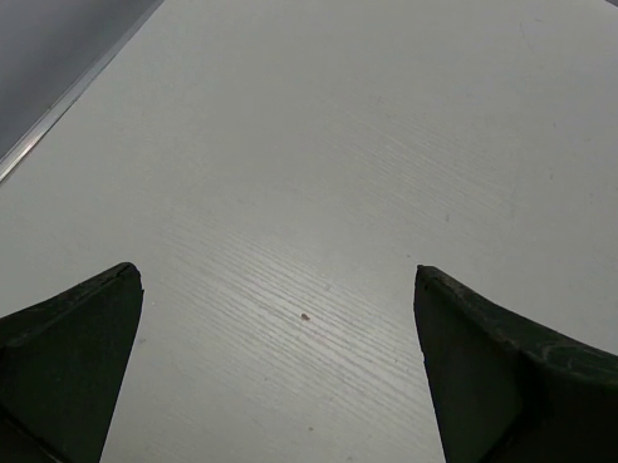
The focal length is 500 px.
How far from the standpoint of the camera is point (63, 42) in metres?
0.41

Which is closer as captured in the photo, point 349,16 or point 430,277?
point 430,277

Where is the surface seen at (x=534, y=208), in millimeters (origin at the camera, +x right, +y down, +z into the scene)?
(203, -21, 449)

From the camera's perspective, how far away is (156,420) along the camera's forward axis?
0.34m

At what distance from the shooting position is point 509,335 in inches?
3.58

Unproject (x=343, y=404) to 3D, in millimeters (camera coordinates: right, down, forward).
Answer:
(25, 126, 363)

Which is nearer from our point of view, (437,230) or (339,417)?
(339,417)

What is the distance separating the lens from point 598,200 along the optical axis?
0.47 m

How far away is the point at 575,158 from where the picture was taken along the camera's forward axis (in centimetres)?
47.7

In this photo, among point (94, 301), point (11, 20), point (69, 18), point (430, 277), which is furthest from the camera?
point (69, 18)

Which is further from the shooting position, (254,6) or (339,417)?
(254,6)

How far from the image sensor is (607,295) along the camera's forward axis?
0.43 metres

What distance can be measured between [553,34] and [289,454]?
19.38 inches

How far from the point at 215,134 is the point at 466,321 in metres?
0.34

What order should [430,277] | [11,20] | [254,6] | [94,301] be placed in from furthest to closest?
1. [254,6]
2. [11,20]
3. [430,277]
4. [94,301]

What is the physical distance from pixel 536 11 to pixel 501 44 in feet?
0.23

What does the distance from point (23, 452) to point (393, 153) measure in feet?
1.28

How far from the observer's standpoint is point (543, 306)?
41.9cm

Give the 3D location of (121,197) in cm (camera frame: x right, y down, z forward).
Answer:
(-14.8, -2.7, 38.2)

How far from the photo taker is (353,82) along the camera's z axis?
457mm

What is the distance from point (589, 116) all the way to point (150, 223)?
43.7cm

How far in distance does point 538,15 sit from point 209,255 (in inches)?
17.26

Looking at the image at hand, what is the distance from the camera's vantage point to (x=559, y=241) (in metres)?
0.44
